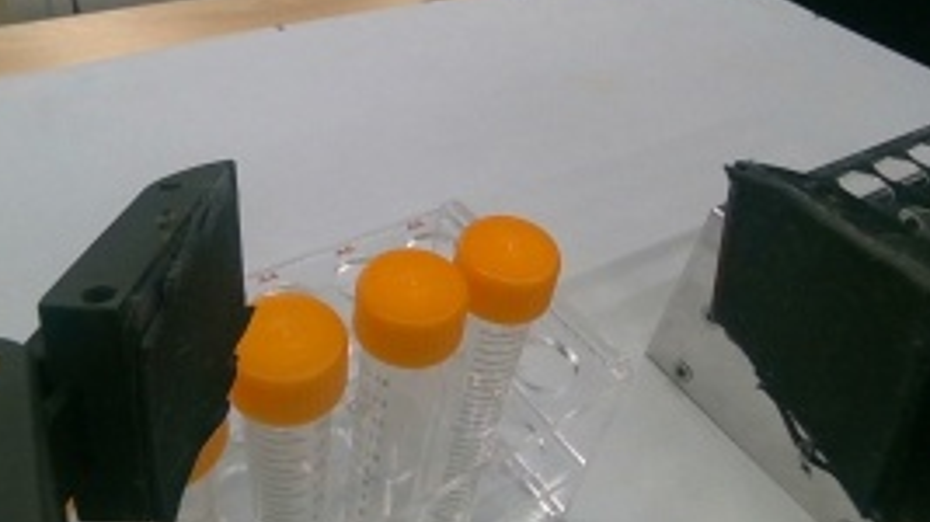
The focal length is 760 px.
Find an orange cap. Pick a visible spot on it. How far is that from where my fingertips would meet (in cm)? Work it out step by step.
Where the fingertips would meet: at (472, 245), depth ≈ 11.2 cm
Orange cap: at (412, 287), depth ≈ 13.6 cm
Ahead = object depth - fingertip depth = 13.6 - 11.2 = 2.4 cm
Right of the fingertips ≈ -0.8 cm
Down from the fingertips ≈ 0.9 cm
Straight-line distance = sqrt(ahead^2 + right^2 + down^2) = sqrt(2.4^2 + (-0.8)^2 + 0.9^2) = 2.7 cm
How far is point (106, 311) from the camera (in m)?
0.067
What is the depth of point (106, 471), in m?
0.073
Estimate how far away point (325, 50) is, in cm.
45.6
